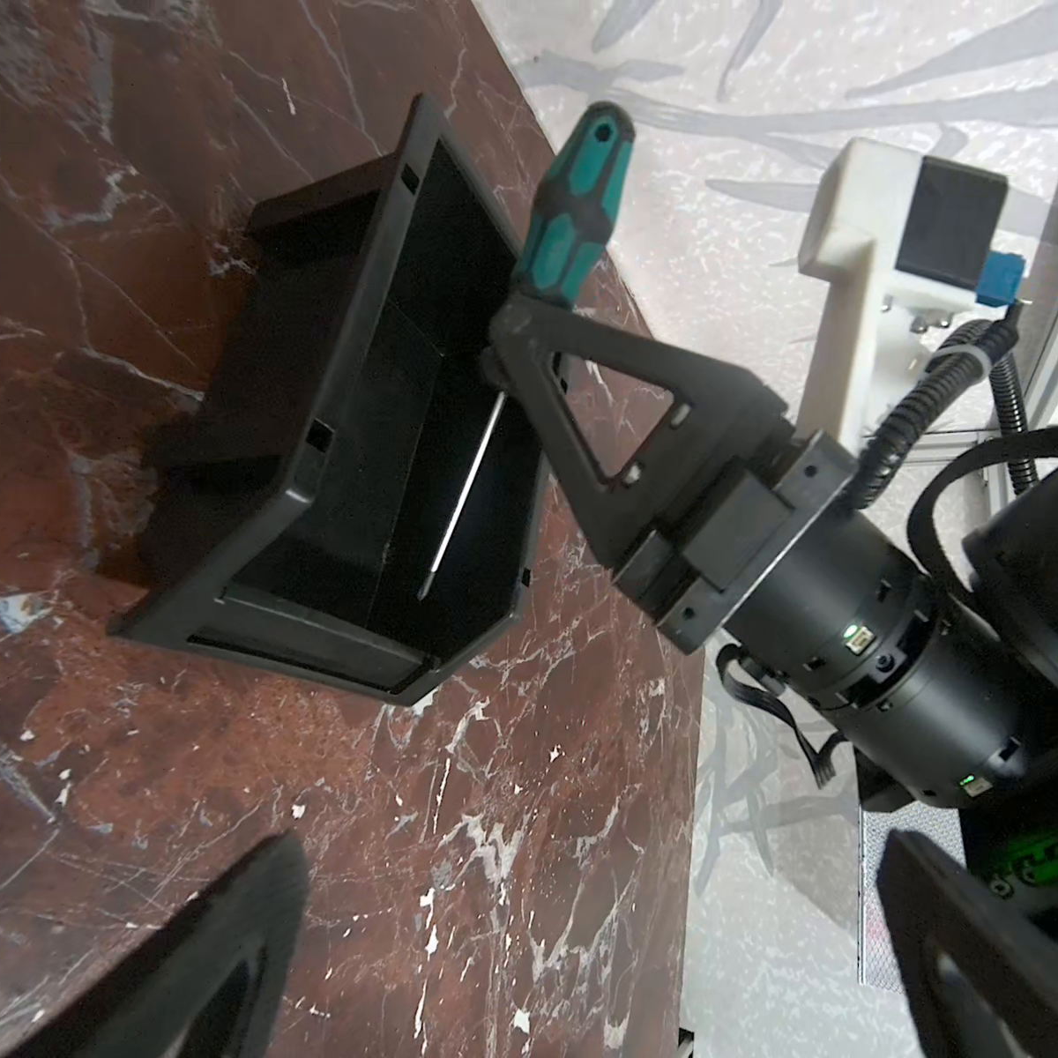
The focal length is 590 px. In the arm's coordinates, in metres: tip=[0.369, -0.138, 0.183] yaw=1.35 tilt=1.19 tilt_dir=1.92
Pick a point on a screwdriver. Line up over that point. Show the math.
Screwdriver: pixel (578, 196)
Going straight down, the gripper lands at: (31, 739)
Gap right in the picture ≈ 0.064 m
Gap up in the picture ≈ 0.147 m
Picture right, in the arm's axes = (cos(yaw), sin(yaw)) = (cos(1.35), sin(1.35)) = (0.219, 0.976)
Picture up, in the arm's axes = (-sin(yaw), cos(yaw)) = (-0.976, 0.219)
Move = gap right × picture right + gap up × picture up = 0.064 × (0.219, 0.976) + 0.147 × (-0.976, 0.219) = (-0.129, 0.095) m
Target = tip + move = (0.369, -0.138) + (-0.129, 0.095) = (0.240, -0.043) m
Distance to move = √((-0.129)² + 0.095²) = 0.160 m
Lined up to begin with (within 0.02 m)? 0.160 ≥ 0.02, so no
